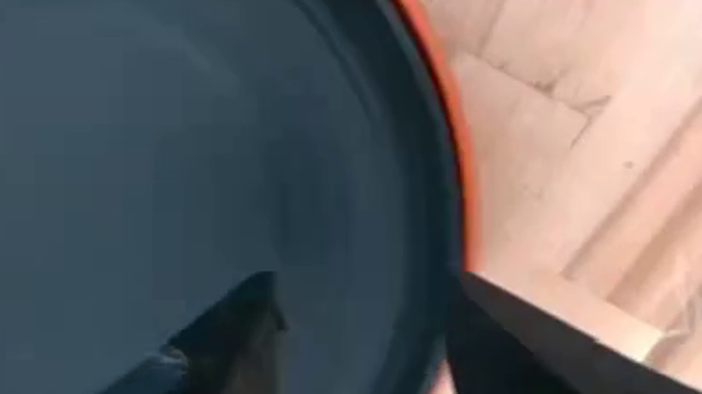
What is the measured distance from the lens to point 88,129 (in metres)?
0.156

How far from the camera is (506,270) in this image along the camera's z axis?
0.158 meters

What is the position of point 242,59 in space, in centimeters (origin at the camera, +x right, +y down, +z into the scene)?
(-2.8, -3.5, 14.9)

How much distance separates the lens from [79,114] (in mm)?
155

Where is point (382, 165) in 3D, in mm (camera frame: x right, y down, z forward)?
(7, -8, 150)

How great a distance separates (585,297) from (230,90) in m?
0.106

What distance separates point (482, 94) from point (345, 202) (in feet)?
0.143

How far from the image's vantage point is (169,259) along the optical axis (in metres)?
0.160

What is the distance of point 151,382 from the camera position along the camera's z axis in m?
0.063

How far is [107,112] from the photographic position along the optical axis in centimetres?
15.5

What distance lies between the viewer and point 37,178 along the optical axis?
0.518 feet

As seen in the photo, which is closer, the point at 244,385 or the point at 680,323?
the point at 244,385

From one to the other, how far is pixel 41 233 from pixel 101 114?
38 millimetres

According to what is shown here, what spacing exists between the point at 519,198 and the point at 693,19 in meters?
0.056

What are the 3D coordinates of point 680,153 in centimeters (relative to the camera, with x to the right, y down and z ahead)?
(7.8, -1.1, 14.8)

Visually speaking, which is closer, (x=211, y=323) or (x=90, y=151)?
(x=211, y=323)

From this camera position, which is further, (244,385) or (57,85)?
(57,85)

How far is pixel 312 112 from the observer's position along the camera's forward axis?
0.494 ft

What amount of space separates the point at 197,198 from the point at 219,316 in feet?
0.264

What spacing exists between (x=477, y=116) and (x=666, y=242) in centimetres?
5.6

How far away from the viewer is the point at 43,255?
15.9cm
